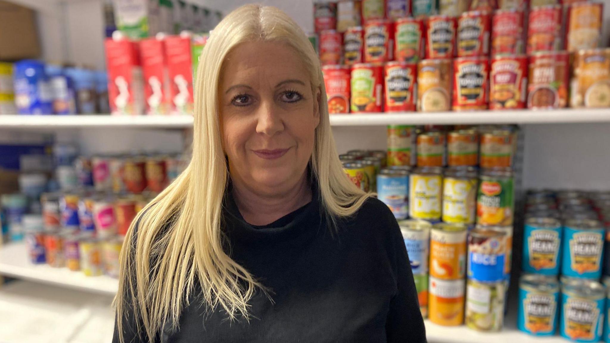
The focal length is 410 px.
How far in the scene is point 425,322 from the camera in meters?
1.28

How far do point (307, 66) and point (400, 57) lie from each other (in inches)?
22.8

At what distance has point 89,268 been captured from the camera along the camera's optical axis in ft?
5.41

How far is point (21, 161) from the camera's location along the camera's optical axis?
218 centimetres

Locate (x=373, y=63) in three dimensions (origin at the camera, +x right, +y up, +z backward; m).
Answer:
(0.21, 0.34, -1.28)

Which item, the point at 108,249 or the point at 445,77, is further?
the point at 108,249

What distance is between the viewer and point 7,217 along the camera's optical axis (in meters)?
2.01

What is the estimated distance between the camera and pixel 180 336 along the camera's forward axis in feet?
2.61

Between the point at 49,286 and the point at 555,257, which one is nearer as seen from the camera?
the point at 555,257

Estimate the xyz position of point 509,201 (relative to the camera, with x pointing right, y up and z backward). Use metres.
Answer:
(0.60, -0.09, -1.20)

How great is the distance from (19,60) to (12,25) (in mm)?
165

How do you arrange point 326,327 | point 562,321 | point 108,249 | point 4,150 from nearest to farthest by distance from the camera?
1. point 326,327
2. point 562,321
3. point 108,249
4. point 4,150

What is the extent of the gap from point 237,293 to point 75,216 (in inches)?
49.8

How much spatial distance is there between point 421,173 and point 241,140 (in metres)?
0.69

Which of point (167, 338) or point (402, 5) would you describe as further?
point (402, 5)

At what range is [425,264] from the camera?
126 centimetres

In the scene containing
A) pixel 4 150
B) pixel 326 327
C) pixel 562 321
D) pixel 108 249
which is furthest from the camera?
pixel 4 150

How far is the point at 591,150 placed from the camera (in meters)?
1.53

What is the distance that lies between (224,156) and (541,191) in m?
1.28

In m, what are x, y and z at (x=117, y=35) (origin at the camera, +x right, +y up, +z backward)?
(-0.68, 0.49, -1.49)

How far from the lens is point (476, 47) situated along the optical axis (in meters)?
1.19

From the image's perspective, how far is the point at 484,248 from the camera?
1170 mm
